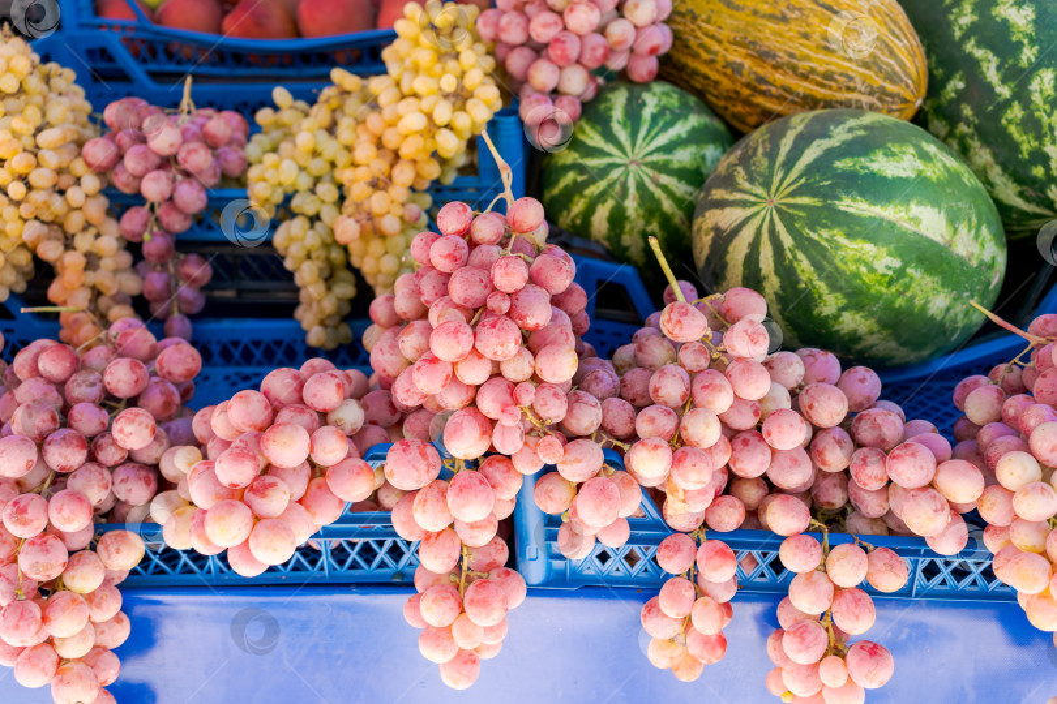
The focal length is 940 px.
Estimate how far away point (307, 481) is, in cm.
50.9
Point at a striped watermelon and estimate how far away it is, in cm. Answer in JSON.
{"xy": [852, 235], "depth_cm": 65.8}
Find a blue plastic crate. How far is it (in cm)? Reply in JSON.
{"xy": [745, 548], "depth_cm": 53.6}
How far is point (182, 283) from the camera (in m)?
0.780
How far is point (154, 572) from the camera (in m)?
0.583
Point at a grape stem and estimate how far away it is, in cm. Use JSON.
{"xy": [503, 171], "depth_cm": 54.4}
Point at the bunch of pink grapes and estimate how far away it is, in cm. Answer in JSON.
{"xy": [478, 406], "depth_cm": 49.5}
